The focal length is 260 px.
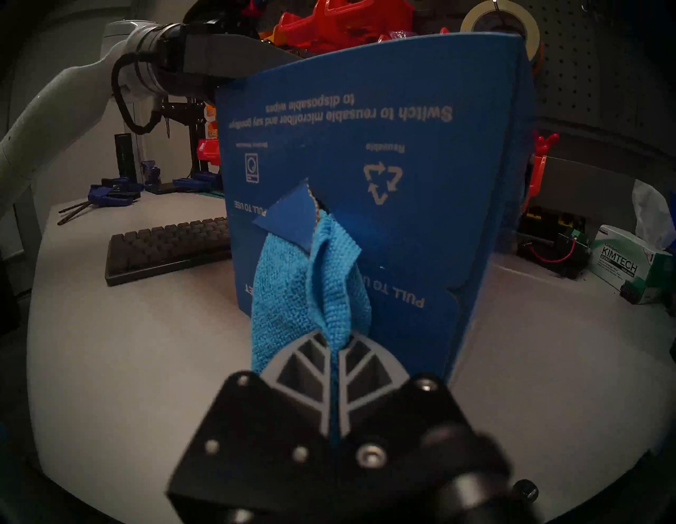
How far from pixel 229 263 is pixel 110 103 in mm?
2471

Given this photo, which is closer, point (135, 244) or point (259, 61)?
point (259, 61)

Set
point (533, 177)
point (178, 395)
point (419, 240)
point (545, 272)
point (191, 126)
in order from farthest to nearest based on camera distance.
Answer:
point (191, 126)
point (545, 272)
point (533, 177)
point (178, 395)
point (419, 240)

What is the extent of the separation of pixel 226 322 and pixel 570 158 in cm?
55.5

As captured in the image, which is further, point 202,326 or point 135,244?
point 135,244

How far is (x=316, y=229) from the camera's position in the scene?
0.371ft

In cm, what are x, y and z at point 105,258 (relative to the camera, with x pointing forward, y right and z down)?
(31.7, -32.1, -0.2)

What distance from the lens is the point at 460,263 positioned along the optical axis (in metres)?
0.091

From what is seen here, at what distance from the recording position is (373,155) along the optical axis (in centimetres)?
10.2

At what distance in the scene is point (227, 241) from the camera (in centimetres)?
33.6

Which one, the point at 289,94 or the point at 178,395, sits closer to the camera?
the point at 289,94

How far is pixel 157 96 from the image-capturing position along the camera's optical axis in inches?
9.44

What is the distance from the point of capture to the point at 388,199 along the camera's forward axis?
0.104 m

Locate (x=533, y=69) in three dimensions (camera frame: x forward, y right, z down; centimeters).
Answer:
(30.2, 30.0, -28.6)

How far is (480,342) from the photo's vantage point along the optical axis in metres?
0.202

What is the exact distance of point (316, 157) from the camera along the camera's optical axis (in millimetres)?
122

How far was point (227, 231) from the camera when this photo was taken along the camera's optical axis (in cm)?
36.5

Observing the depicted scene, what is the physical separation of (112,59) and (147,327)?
282 millimetres

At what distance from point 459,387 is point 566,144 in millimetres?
454

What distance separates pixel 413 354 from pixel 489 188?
0.259 ft

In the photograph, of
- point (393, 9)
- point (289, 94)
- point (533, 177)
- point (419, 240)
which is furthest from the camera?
point (393, 9)

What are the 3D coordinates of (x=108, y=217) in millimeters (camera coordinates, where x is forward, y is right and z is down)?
(509, -509, -96)

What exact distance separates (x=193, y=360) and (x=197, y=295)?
93 mm
